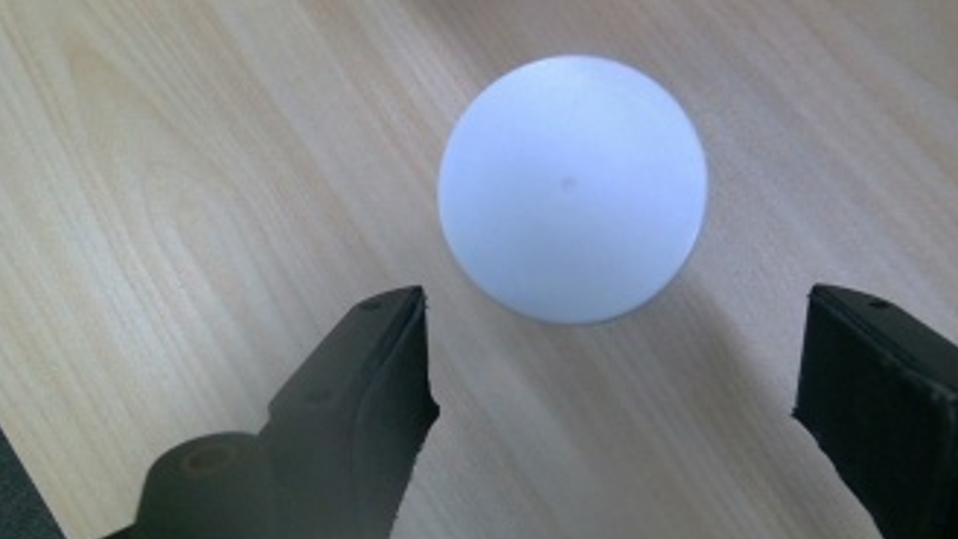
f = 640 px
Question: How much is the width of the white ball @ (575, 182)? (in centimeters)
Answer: 3.9

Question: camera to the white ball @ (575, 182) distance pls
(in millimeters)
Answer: 93

